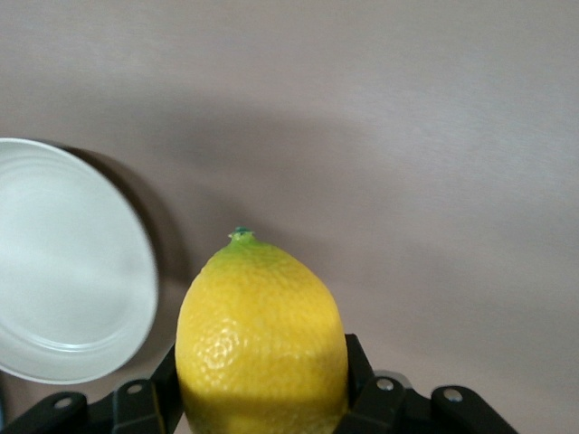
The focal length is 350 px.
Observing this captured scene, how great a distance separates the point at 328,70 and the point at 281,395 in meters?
0.194

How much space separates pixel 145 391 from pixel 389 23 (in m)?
0.233

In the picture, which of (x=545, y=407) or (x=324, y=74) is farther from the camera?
(x=545, y=407)

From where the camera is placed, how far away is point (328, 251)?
0.844ft

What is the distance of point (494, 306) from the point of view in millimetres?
252

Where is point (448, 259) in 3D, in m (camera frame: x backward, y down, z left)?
(-0.248, 0.029, -0.111)

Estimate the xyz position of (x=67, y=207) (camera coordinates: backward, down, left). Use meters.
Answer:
(-0.262, -0.008, 0.169)

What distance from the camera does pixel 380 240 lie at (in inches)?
9.87

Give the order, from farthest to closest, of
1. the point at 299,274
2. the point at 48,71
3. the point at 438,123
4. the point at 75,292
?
the point at 75,292
the point at 48,71
the point at 438,123
the point at 299,274

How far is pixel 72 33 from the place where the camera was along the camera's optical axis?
241mm

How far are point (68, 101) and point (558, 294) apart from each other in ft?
1.240

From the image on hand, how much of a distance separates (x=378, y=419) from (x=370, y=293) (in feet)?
0.579

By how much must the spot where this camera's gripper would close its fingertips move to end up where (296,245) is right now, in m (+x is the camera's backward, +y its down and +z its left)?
(-0.095, -0.040, -0.014)

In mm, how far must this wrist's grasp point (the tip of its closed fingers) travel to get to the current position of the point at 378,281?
121

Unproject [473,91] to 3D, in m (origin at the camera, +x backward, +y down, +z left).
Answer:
(-0.220, -0.080, -0.115)

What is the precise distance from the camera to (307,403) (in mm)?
112

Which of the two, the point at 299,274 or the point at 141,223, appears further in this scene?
the point at 141,223

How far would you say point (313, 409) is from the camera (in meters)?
0.113

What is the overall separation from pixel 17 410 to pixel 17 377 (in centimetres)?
3.7

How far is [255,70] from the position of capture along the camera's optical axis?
0.233m

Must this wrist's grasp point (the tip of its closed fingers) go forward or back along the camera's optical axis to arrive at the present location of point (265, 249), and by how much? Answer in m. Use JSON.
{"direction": "back", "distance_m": 0.022}

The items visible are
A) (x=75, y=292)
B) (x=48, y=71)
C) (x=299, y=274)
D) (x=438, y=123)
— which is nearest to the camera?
(x=299, y=274)

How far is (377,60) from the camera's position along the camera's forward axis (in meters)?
0.222

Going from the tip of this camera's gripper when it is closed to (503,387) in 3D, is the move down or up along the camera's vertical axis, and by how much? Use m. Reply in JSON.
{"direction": "down", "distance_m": 0.070}

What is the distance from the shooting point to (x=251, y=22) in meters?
0.226

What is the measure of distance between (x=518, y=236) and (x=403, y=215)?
79 mm

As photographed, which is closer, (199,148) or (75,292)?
(199,148)
